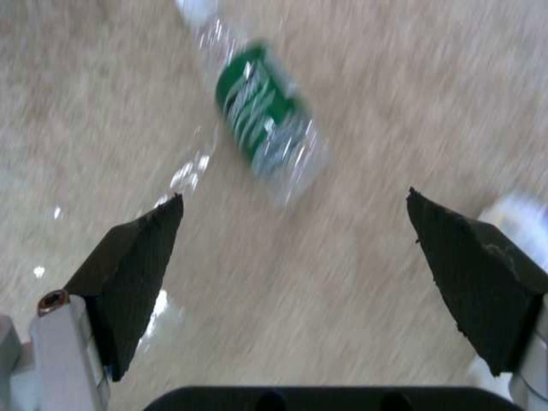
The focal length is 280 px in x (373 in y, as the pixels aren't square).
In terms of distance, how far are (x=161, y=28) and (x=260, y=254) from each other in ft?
0.635

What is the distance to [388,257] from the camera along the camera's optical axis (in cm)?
25.2

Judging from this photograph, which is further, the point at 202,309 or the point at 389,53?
the point at 389,53

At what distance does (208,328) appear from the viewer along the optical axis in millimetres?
229

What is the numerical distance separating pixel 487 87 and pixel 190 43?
11.94 inches

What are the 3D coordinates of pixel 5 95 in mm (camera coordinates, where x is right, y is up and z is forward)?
(-242, 76, 250)

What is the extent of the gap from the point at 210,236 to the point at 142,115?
4.27 inches

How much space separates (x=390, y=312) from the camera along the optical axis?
0.245 meters

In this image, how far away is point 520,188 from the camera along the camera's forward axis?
271mm

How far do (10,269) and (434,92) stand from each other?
1.309ft

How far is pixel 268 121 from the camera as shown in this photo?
0.197 meters

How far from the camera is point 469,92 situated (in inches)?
11.11

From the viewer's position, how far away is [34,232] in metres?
0.229

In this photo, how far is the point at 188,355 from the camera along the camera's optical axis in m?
0.224

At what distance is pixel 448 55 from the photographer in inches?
11.29

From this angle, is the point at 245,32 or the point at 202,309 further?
the point at 245,32

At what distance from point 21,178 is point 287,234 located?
0.231m

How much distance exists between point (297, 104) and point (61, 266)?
0.702 feet

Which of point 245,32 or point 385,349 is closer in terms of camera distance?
point 385,349

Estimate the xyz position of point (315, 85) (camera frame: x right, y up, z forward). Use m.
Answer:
(0.041, 0.090, 0.274)

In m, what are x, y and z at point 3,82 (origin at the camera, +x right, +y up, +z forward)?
(-0.246, 0.086, 0.252)
